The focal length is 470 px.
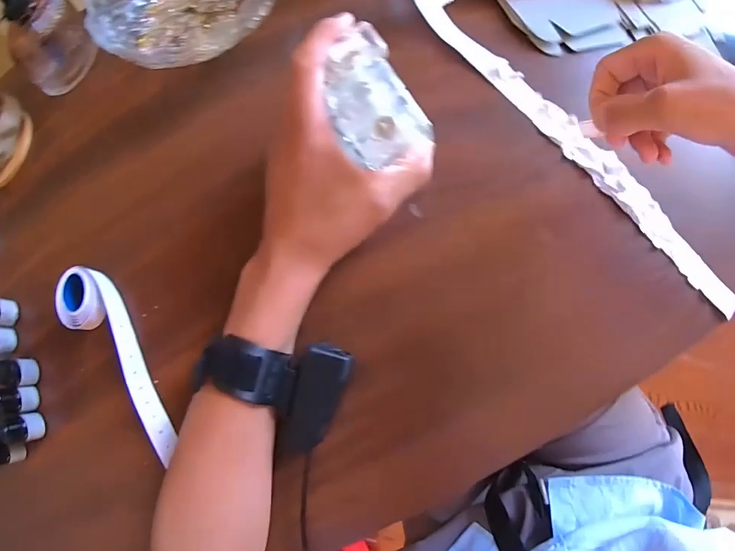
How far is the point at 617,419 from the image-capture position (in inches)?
15.66

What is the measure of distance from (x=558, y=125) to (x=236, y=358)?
29.2 cm

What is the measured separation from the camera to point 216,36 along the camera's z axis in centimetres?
32.2

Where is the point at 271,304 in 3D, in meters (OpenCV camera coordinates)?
(-0.060, 0.018, 0.283)

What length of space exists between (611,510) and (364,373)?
0.269 metres

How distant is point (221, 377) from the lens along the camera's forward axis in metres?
0.277

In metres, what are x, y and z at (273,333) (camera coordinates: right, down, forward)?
(-0.061, 0.035, 0.289)

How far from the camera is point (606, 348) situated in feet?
1.025

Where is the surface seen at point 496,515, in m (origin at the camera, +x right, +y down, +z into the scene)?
(0.107, 0.229, 0.385)

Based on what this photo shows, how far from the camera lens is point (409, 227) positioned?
1.089 feet

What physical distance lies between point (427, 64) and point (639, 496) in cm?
44.4

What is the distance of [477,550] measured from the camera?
1.234 feet

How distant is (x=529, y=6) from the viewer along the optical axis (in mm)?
343

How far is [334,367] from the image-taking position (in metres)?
0.287

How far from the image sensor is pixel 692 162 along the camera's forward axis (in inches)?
35.81
